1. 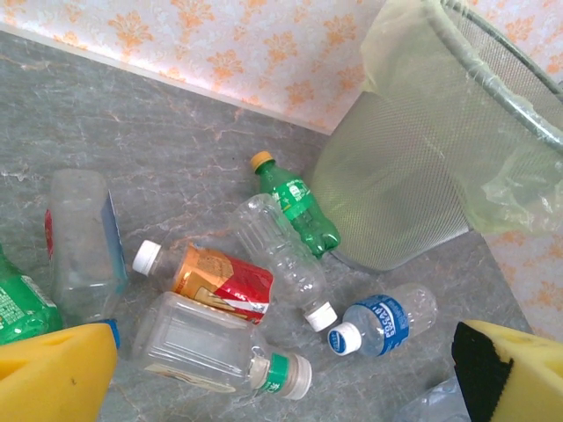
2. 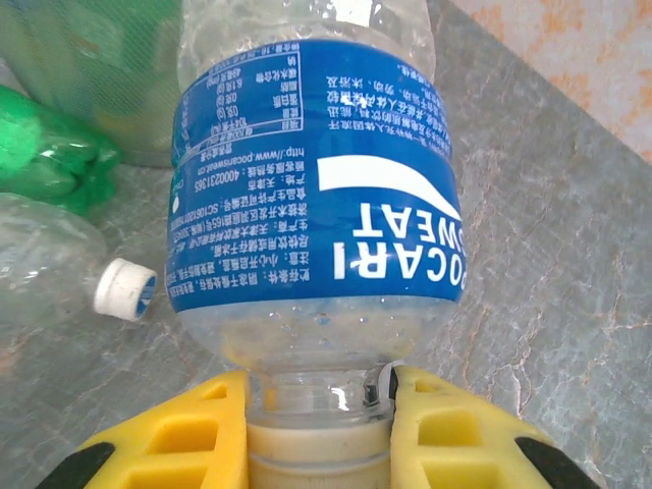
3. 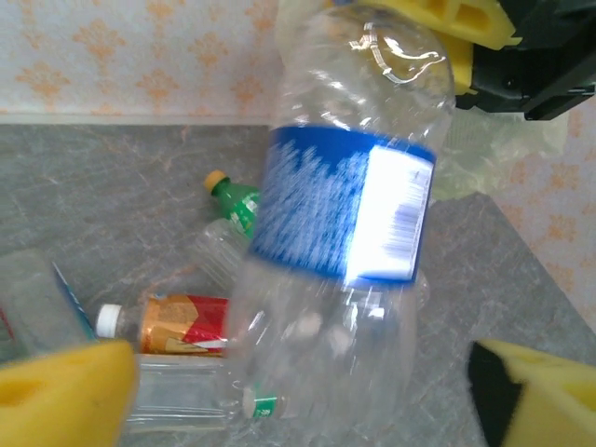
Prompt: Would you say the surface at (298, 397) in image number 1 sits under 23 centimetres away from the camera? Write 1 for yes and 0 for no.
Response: 0

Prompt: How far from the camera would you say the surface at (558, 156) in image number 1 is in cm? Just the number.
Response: 28.2

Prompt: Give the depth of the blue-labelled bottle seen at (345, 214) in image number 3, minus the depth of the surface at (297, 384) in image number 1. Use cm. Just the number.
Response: -22.2

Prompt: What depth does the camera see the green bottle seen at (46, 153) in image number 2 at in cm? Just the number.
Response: 22.5

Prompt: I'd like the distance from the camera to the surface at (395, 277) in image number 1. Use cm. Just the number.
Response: 52.7

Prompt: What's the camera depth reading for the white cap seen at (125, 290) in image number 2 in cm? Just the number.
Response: 20.7

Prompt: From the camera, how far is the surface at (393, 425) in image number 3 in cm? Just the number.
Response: 39.7

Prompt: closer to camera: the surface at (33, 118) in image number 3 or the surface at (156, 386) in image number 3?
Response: surface at (156, 386) in image number 3

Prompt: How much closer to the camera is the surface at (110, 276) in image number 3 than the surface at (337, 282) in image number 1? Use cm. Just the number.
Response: 6.8

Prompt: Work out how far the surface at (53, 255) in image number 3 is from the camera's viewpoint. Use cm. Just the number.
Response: 38.9

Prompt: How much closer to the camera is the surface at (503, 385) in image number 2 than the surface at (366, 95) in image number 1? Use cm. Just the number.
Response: 13.8

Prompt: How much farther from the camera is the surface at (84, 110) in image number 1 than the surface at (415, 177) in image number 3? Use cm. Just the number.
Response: 31.6

